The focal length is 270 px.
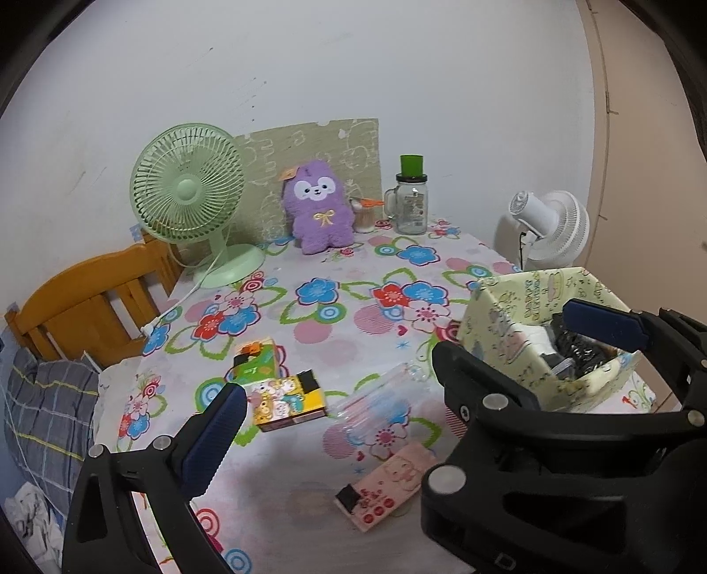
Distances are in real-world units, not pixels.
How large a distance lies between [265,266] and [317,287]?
161 mm

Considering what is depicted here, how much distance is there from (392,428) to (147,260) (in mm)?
670

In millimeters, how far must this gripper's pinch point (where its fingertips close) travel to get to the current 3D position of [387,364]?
188

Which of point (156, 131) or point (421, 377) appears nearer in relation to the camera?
point (421, 377)

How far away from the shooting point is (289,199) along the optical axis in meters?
0.546

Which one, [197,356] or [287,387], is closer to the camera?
[287,387]

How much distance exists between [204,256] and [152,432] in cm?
50.2

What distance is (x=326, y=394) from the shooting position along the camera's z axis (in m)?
0.285

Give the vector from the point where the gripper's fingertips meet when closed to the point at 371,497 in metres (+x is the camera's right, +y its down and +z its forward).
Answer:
(0.012, 0.119, 0.052)

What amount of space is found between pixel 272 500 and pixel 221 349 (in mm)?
229

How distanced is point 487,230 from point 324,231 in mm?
606

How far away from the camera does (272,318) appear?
400mm

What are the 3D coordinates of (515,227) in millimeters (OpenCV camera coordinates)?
(595, -306, 863)

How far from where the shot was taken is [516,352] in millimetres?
198

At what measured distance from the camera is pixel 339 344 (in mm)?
346

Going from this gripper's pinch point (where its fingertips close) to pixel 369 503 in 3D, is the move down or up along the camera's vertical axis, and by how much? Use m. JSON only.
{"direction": "down", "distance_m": 0.122}

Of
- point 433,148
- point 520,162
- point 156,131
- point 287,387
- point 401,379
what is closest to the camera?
point 287,387

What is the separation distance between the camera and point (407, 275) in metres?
0.468

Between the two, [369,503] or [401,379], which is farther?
[401,379]

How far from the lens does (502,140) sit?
656 millimetres

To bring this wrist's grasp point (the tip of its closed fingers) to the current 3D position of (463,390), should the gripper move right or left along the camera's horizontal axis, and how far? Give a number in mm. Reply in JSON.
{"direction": "right", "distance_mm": 32}

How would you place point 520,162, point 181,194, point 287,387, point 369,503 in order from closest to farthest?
point 369,503, point 287,387, point 181,194, point 520,162

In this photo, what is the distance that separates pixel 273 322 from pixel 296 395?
163mm

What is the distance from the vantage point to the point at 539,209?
63.8cm

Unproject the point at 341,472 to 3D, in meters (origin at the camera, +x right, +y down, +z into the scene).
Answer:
(-0.014, 0.147, 0.212)

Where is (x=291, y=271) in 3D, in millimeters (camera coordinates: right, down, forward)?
(-125, -72, 514)

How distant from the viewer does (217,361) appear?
0.329 metres
